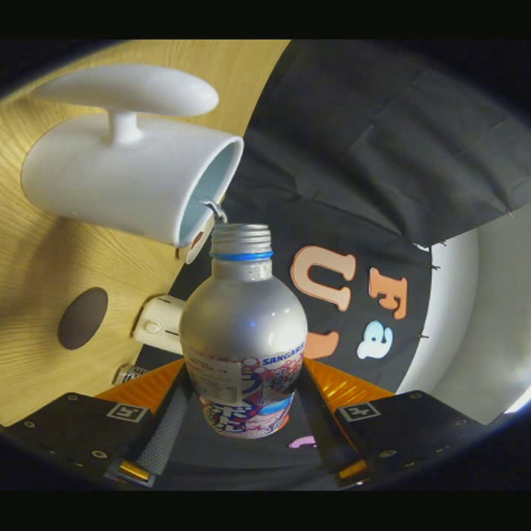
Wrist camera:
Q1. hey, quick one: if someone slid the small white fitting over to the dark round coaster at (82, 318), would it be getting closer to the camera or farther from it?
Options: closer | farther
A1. closer

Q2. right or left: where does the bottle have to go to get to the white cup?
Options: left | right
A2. left

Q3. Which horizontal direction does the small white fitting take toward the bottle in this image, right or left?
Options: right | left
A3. right

